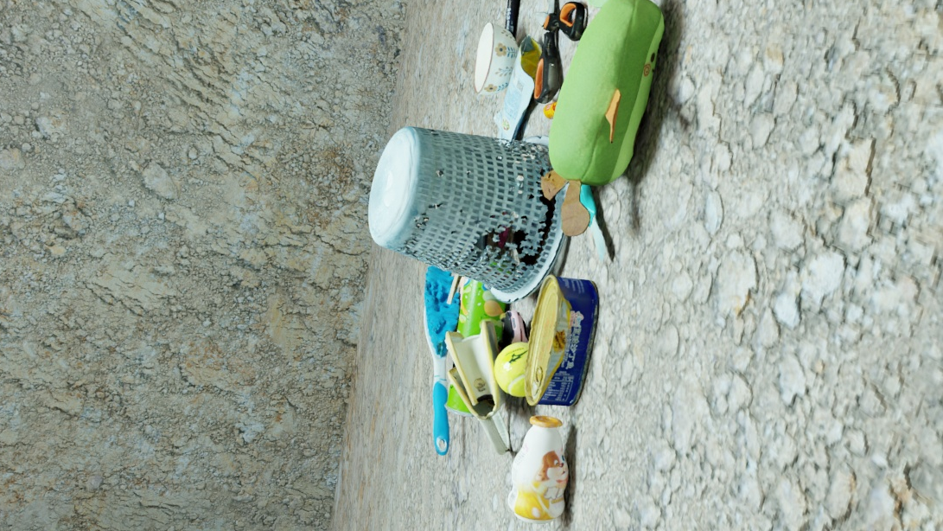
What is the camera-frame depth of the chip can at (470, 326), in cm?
117.5
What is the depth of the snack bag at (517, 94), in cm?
120.8
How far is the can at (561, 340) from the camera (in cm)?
87.3
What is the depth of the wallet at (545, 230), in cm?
105.4
